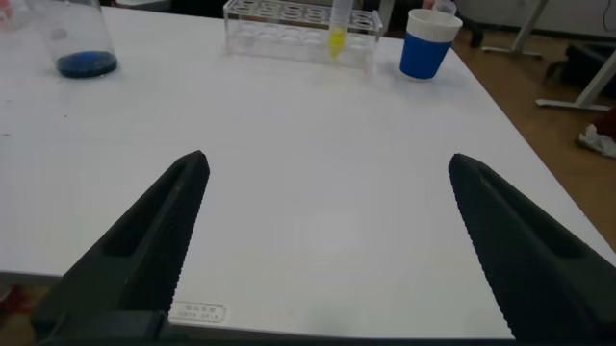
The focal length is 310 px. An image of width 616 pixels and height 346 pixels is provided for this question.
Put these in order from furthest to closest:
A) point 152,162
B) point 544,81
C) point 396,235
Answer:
point 544,81
point 152,162
point 396,235

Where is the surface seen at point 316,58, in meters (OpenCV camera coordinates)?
(0.017, -0.195, 0.513)

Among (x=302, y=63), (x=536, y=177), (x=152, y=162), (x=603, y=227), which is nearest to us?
(x=152, y=162)

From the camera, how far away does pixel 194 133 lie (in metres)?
0.353

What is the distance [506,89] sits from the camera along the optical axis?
218.8 centimetres

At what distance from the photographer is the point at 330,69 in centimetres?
50.1

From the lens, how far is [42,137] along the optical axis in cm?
32.4

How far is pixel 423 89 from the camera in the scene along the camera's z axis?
1.567 ft

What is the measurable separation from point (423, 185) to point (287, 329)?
20.0 cm

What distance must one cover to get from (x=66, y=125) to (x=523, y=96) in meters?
2.565

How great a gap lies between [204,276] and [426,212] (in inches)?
8.08

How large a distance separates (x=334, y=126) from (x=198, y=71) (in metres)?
0.226

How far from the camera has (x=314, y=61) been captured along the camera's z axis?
1.685ft

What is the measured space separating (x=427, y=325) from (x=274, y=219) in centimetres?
14.3

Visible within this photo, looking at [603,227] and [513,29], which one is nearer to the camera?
[603,227]

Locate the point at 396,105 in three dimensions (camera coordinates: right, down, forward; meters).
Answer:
(0.127, -0.100, 0.437)

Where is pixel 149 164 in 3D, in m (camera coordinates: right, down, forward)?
(-0.156, -0.012, 0.310)

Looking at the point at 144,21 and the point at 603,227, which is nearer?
the point at 144,21

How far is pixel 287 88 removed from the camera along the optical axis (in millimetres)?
444

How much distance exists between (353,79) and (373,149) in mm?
173

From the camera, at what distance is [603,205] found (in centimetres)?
141.0

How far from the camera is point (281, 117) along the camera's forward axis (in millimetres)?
391

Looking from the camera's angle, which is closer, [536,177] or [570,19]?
[536,177]
